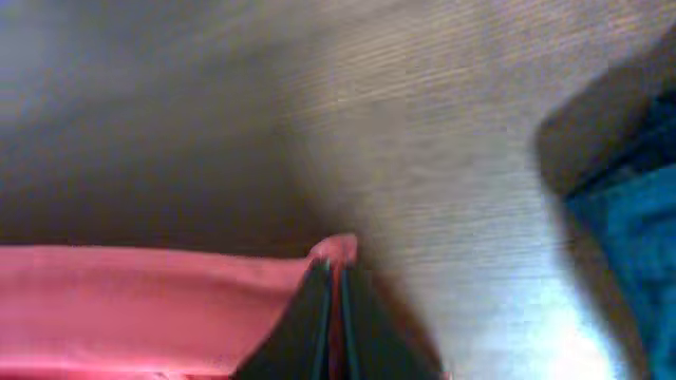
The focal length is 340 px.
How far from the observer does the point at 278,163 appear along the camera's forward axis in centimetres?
20.0

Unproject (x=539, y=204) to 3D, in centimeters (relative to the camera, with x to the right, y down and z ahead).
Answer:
(9.9, 0.8, 16.4)

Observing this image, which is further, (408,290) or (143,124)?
(143,124)

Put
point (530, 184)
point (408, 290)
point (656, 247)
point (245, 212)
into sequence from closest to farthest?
point (656, 247), point (530, 184), point (408, 290), point (245, 212)

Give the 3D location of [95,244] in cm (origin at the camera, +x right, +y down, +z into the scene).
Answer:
(-17.6, 4.1, 25.0)

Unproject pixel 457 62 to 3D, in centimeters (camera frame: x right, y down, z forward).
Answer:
(6.0, -6.1, 16.6)

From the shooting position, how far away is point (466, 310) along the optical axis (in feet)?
0.594

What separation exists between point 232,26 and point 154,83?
0.065 metres

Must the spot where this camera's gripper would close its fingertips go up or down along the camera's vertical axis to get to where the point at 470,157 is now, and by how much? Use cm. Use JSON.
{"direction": "up", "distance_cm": 5.0}

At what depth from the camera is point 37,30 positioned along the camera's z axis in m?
0.238

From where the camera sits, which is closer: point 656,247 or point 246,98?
point 656,247

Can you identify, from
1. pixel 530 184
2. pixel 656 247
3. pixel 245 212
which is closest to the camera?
pixel 656 247

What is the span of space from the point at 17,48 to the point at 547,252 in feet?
1.204

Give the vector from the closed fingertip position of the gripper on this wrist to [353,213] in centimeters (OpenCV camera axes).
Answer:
(1.0, -2.1, 9.7)

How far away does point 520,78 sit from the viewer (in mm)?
160

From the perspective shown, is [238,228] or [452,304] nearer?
[452,304]

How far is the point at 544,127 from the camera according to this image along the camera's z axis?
0.160 m

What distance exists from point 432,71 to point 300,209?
0.103m

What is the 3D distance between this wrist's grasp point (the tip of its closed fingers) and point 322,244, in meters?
0.104

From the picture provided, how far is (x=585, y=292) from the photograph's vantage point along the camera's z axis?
0.537 ft

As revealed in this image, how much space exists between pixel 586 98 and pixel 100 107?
11.21 inches

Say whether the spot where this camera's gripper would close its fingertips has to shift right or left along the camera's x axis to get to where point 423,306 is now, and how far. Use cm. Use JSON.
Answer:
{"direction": "right", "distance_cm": 4.8}

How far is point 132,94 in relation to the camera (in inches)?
8.78

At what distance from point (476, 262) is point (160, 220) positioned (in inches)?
7.85

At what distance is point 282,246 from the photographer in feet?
0.678

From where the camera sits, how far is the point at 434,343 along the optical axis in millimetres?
188

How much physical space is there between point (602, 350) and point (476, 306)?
0.196 feet
